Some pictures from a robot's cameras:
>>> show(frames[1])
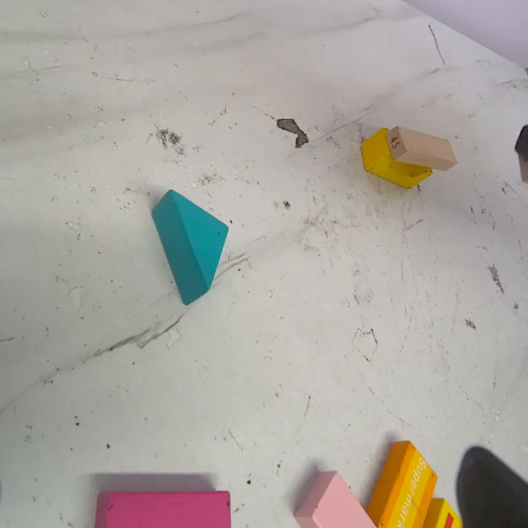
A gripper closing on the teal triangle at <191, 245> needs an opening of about 3.9cm.
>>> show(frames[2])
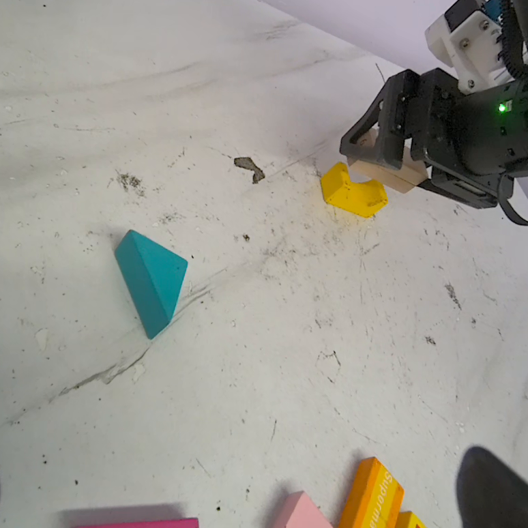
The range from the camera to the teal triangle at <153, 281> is 26.6cm.
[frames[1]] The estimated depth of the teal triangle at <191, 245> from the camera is 25.3cm.
